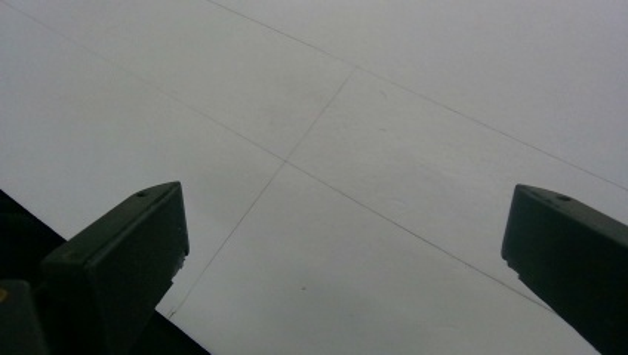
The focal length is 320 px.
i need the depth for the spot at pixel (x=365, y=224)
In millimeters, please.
187 millimeters.
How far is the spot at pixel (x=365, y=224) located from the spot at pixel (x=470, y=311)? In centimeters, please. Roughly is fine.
7 centimeters.
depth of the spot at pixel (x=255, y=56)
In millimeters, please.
241 millimeters.
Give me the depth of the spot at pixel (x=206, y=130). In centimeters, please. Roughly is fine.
21 centimeters.
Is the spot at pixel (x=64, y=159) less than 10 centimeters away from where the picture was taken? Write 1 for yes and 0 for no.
0
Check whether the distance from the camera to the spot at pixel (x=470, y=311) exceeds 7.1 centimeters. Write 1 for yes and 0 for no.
1
